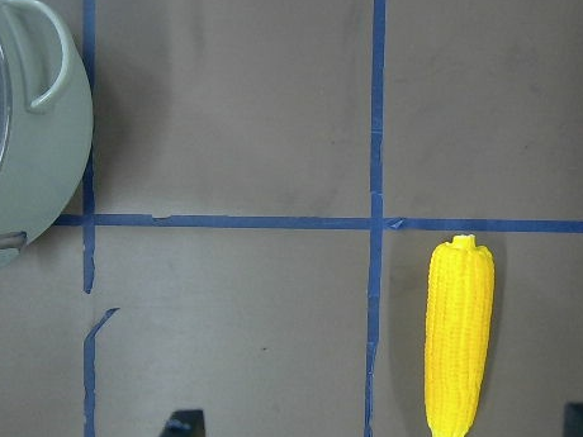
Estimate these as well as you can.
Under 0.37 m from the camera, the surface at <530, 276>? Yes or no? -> no
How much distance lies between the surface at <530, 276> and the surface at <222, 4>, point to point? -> I'd say 0.343 m.
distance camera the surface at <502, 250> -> About 0.483 m.
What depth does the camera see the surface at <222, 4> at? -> The camera is 0.490 m from the surface at <222, 4>.
